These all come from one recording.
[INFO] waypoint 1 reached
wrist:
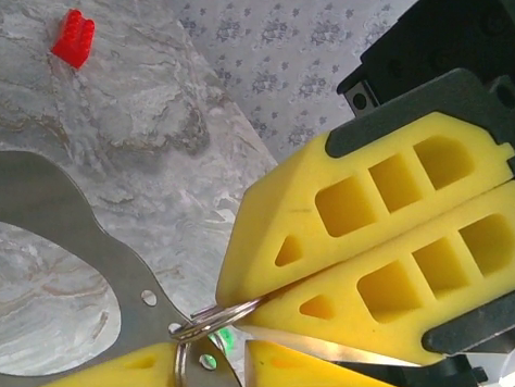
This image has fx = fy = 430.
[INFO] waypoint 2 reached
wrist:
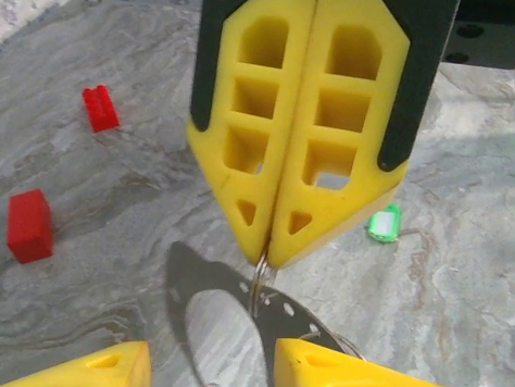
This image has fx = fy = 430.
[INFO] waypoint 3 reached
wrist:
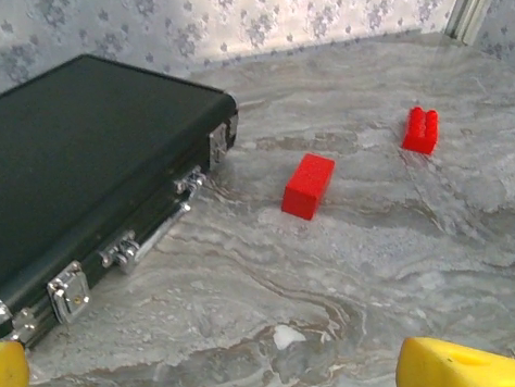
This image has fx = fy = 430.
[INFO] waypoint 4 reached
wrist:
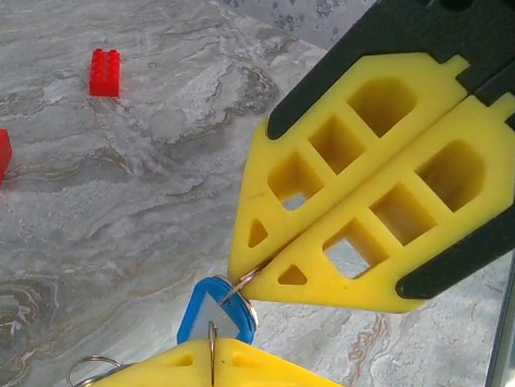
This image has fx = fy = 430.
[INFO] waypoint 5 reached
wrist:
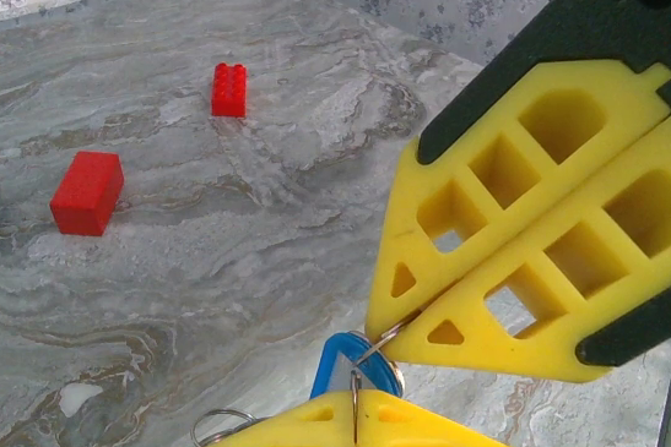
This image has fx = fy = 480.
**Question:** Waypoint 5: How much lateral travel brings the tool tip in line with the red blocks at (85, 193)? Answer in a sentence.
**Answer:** The lateral shift required before the jaws line up with the red blocks at (85, 193) is 7.3 inches to the left.

